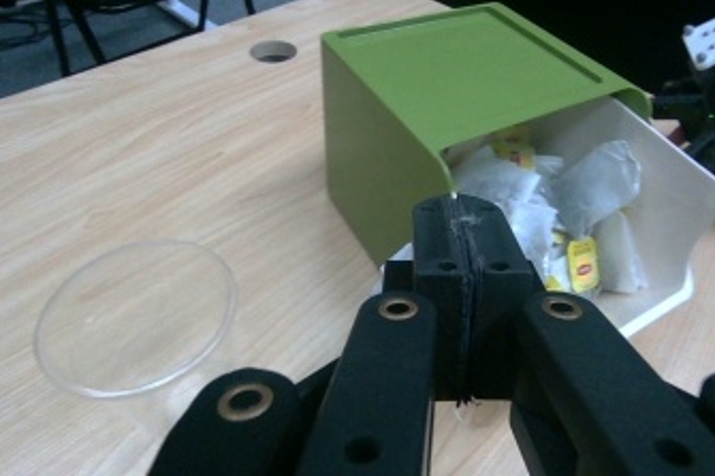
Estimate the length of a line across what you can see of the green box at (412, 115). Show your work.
True size ≈ 16.9 cm
Opposite edges: (327, 163), (553, 38)
Apparent size = sqrt((553 - 327)^2 + (163 - 38)^2) = 258 px
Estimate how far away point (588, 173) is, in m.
0.280
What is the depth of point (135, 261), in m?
0.202
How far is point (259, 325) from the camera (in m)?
0.281
